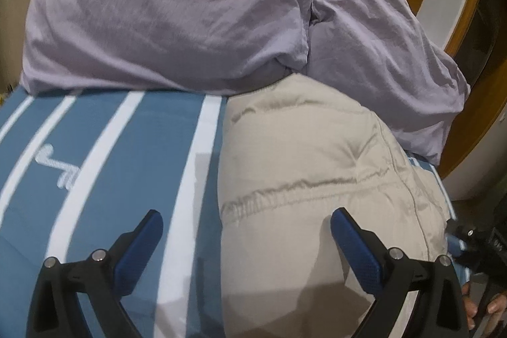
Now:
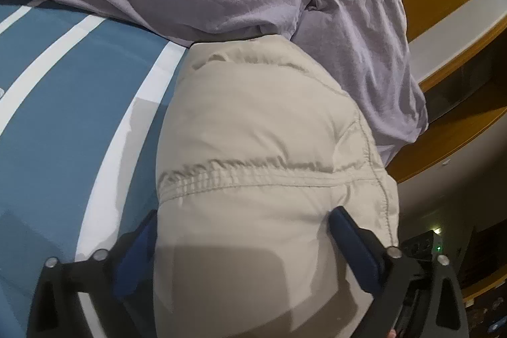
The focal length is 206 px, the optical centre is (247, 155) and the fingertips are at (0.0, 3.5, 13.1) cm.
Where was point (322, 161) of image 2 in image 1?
[343, 176]
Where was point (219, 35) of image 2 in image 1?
[245, 77]
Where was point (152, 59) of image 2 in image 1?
[196, 116]
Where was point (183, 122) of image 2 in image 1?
[231, 166]
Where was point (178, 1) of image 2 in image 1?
[200, 61]
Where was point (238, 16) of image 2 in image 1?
[255, 56]
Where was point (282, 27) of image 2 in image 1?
[294, 52]
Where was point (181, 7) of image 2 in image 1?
[204, 65]
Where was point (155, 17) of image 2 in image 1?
[186, 80]
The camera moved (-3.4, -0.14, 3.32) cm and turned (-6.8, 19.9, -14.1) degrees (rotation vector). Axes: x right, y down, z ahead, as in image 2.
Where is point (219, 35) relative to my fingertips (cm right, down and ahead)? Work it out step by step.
In image 1: (245, 77)
Lens distortion: too large to triangulate
Depth ≈ 26.5 cm
Right of the camera ≈ -4.2 cm
Down from the camera ≈ -17.8 cm
From the fingertips = (right, down, depth) - fingertips = (-4.2, -17.8, 26.5) - (0.0, 3.5, 13.1) = (-4.2, -21.3, 13.4) cm
Between the fingers? no
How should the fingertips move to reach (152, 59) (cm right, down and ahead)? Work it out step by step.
In image 1: (196, 116)
Lens distortion: too large to triangulate
Depth ≈ 21.2 cm
Right of the camera ≈ -11.6 cm
Down from the camera ≈ -11.7 cm
From the fingertips = (right, down, depth) - fingertips = (-11.6, -11.7, 21.2) - (0.0, 3.5, 13.1) = (-11.6, -15.2, 8.1) cm
Between the fingers? no
